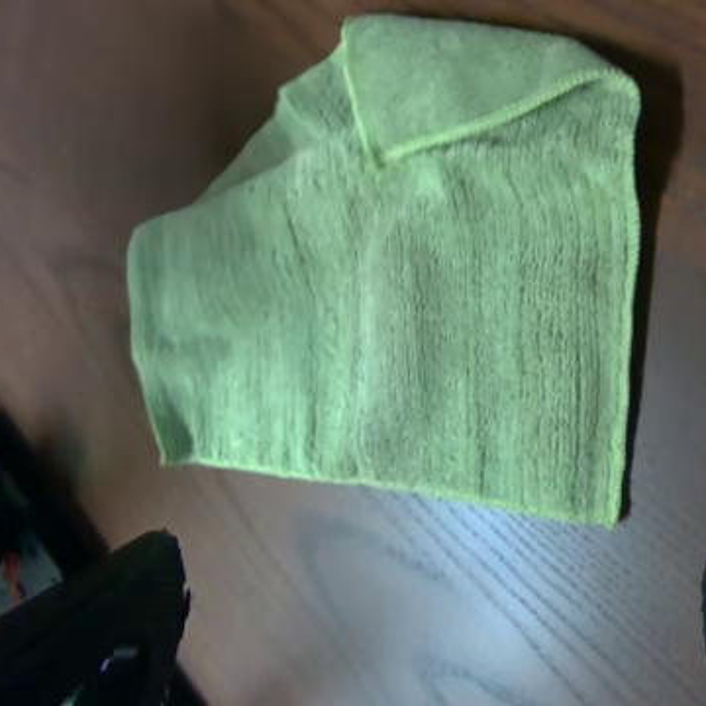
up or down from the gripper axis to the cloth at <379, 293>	Down.
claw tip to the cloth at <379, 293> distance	22.1 centimetres.
